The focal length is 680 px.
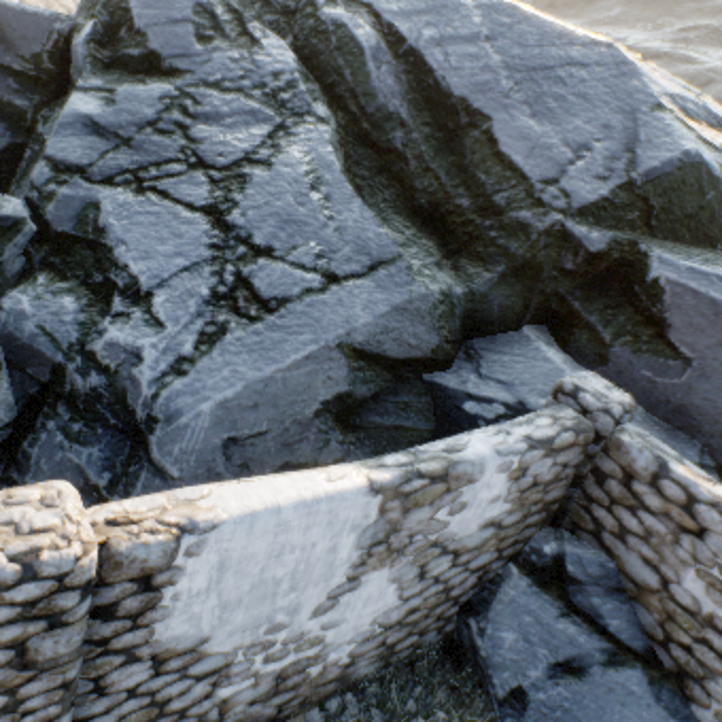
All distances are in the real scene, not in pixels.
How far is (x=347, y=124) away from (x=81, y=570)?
841cm

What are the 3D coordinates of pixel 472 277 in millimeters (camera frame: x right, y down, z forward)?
(1537, -1238, 9742)

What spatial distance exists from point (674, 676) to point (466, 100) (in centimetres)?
787

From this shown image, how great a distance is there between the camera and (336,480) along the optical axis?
5.81 meters

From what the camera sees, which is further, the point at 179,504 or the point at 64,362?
the point at 64,362

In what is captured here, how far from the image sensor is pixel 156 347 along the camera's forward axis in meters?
7.70

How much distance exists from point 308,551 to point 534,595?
3.38 m

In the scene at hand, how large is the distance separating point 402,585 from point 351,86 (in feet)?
25.1

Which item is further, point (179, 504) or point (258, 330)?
point (258, 330)

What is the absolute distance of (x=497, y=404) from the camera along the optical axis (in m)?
9.33

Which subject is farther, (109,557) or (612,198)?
(612,198)

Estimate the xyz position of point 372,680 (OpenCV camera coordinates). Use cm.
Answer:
(7, 332, 782)

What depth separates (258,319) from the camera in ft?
26.5

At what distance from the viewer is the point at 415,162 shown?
34.4 ft

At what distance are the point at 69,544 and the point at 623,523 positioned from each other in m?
5.84

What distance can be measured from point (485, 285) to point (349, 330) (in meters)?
2.56

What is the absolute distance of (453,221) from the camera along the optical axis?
10.3m

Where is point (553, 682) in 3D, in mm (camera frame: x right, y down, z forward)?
(1927, 3246, 7831)

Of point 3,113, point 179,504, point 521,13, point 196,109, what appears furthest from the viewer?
point 3,113

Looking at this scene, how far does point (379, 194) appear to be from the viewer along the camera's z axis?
10.3 m

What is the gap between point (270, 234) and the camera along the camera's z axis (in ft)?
28.3

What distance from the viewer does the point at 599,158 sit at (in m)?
10.2

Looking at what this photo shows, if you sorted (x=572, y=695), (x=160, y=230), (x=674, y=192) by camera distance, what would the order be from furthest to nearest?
(x=674, y=192)
(x=160, y=230)
(x=572, y=695)
